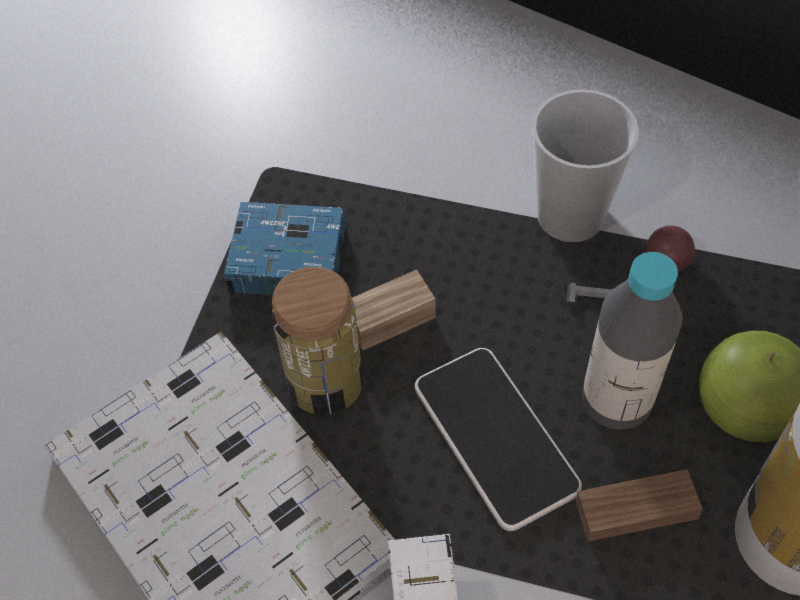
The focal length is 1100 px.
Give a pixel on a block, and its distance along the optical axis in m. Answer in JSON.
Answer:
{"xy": [638, 505], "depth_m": 0.796}

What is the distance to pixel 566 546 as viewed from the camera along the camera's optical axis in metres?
0.799

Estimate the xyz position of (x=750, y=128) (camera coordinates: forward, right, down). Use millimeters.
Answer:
(1017, 324, -159)

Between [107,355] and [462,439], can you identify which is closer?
[462,439]

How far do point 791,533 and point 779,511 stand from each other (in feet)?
0.054

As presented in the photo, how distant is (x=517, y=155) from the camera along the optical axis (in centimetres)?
100.6

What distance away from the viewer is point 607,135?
91.5 cm

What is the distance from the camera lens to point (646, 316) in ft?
2.408

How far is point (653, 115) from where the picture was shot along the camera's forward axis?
1029 mm

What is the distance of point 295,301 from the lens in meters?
0.771

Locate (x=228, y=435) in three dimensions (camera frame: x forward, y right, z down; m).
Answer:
(0.831, -0.130, 0.102)

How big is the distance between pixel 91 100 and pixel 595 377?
564mm

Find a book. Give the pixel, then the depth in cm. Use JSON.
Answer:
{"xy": [220, 489], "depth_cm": 80.7}

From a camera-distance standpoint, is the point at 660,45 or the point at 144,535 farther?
the point at 660,45

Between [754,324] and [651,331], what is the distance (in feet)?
0.653

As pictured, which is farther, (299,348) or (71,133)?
(71,133)

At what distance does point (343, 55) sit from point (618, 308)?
18.32 inches

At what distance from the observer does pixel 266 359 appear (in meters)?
0.893

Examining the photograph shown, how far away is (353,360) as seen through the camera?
818 millimetres
